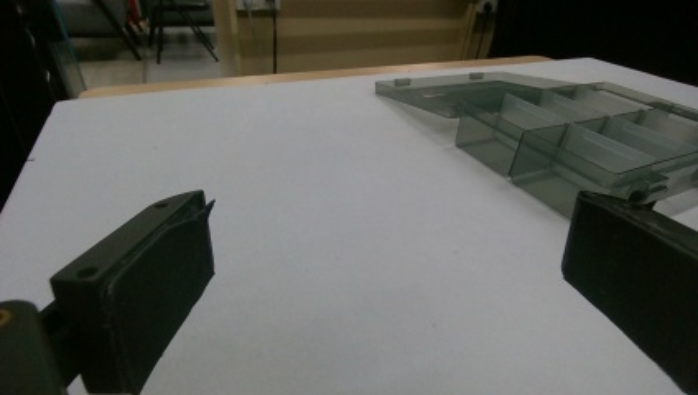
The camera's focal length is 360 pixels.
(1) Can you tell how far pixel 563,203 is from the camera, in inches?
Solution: About 9.5 in.
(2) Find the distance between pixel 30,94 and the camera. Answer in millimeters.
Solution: About 1142 mm.
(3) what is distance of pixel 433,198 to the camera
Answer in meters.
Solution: About 0.249 m.
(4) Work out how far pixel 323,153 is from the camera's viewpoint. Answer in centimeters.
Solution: About 29.1 cm.
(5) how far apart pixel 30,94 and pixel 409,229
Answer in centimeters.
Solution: About 145.1 cm.
